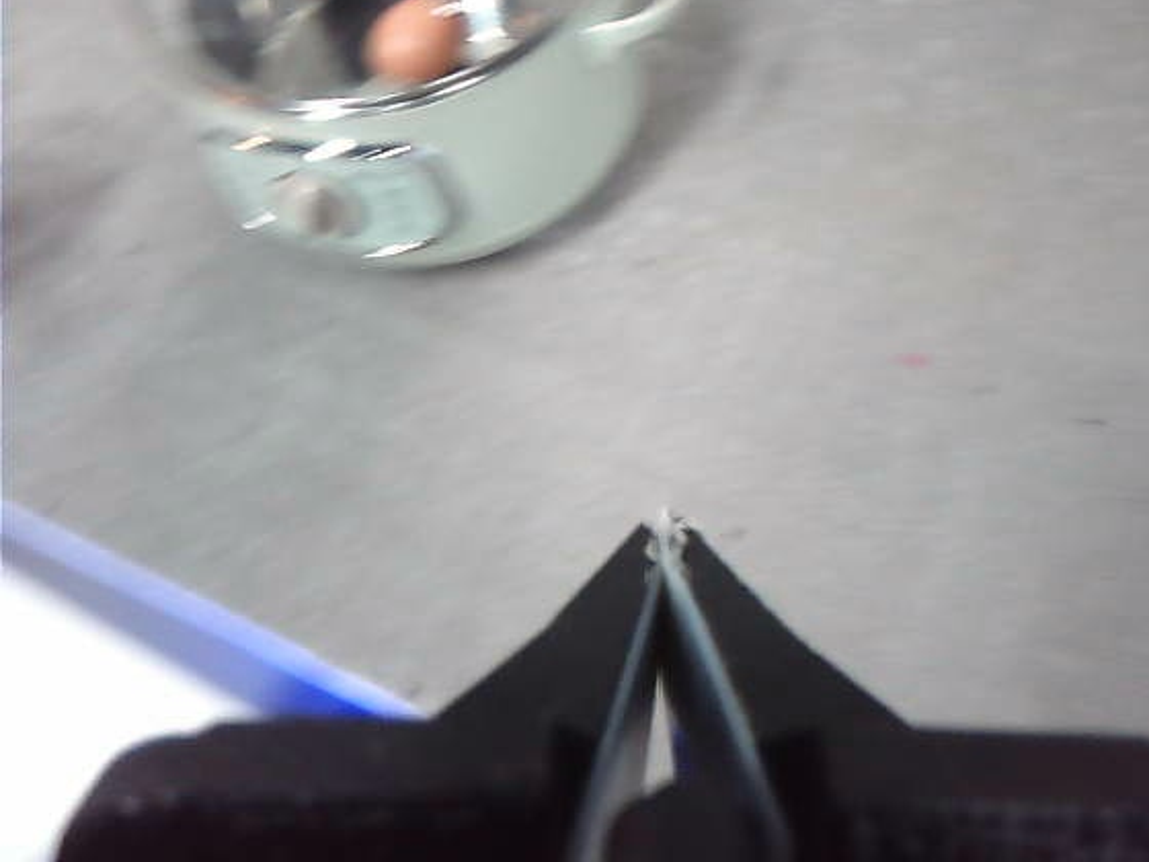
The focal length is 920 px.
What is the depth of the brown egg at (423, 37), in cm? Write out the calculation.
True span ≈ 4.7 cm
Endpoints: (373, 25), (460, 46)
Span in pixels = √((460 − 373)² + (46 − 25)²) = 89 px
Distance = focal length × true span / span in pixels = 920 × 4.7 / 89 = 48.6 cm
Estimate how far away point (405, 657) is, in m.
0.422
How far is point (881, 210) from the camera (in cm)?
52.1
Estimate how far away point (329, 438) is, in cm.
47.4
